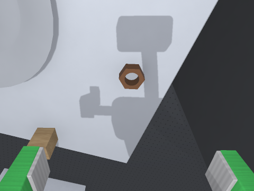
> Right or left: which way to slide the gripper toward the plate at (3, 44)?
Left!
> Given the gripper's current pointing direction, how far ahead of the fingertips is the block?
Still 15.3 cm.
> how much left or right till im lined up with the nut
Estimate: 1.8 cm to the right.
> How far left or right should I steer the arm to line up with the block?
Probably 13.2 cm to the left.
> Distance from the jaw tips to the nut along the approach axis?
16.7 cm ahead.
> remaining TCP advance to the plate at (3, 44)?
About 17.9 cm.
